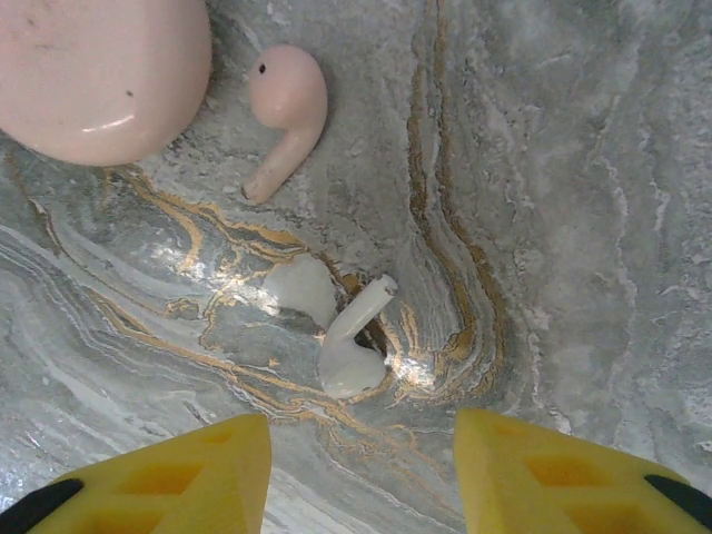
### Treated as a south-up map, would the loose earbud near 352,350 lie to the north of the pink earbud near 284,111? Answer in JSON.
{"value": "yes"}

### If the photo is revealed on screen with a downward wipe, which of the loose earbud near 352,350 or the pink earbud near 284,111 shows up first? Answer in JSON.
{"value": "the pink earbud"}

